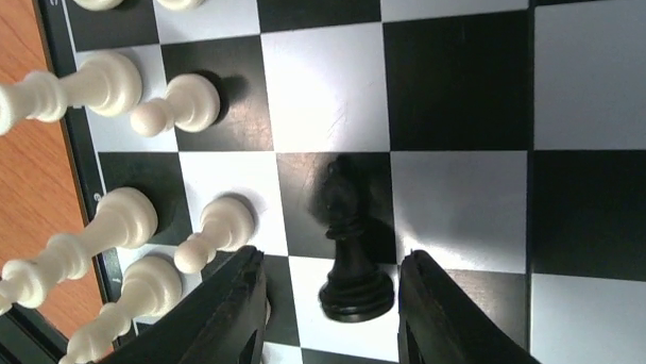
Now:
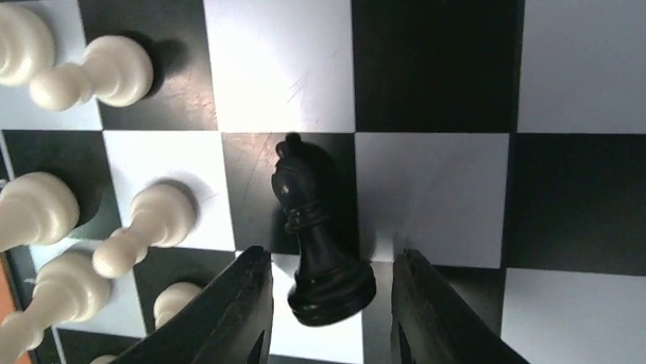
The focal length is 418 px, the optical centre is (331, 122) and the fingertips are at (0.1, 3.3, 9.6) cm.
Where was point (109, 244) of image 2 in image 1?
[187, 246]
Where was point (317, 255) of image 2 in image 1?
[348, 263]
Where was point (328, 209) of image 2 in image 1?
[365, 224]
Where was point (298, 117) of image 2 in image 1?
[340, 139]
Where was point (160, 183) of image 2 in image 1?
[225, 196]
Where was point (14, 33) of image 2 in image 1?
[113, 74]
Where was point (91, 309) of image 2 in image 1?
[167, 304]
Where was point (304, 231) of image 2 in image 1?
[340, 240]
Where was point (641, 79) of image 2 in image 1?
[644, 101]
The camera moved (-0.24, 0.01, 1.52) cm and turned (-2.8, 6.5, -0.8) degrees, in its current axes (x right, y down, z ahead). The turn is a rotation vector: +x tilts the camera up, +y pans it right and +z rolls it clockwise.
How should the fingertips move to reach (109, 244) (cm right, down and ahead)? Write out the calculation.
In image 1: (187, 246)
Lens distortion: small, but the parallax is too slight for a reliable depth
Depth ≈ 8.5 cm
Right of the camera = (x − centre x) × depth / focal length = (109 − 331) × 8.5 / 418 = -4.5 cm
Down from the camera = (y − centre y) × depth / focal length = (244 − 122) × 8.5 / 418 = 2.5 cm
From the fingertips = (right, down, depth) − fingertips = (-4.5, 2.5, 8.5) − (0.1, 3.3, 9.6) = (-4.6, -0.8, -1.1) cm
Is that point where the fingertips would close? maybe
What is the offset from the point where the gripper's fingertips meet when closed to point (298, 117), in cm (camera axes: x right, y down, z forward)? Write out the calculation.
In image 1: (340, 139)
Lens distortion: small
Corrected for the turn = (340, 139) rotated by (2.8, -6.5, 0.8) degrees = (292, 118)
Shift in x = 292 − 298 = -6 px, too small to triangulate
Depth ≈ 9.2 cm
Right of the camera = (x − centre x) × depth / focal length = (298 − 331) × 9.2 / 418 = -0.7 cm
Down from the camera = (y − centre y) × depth / focal length = (117 − 122) × 9.2 / 418 = -0.1 cm
From the fingertips = (right, down, depth) − fingertips = (-0.7, -0.1, 9.2) − (0.1, 3.3, 9.6) = (-0.8, -3.4, -0.4) cm
Is that point where the fingertips would close? no
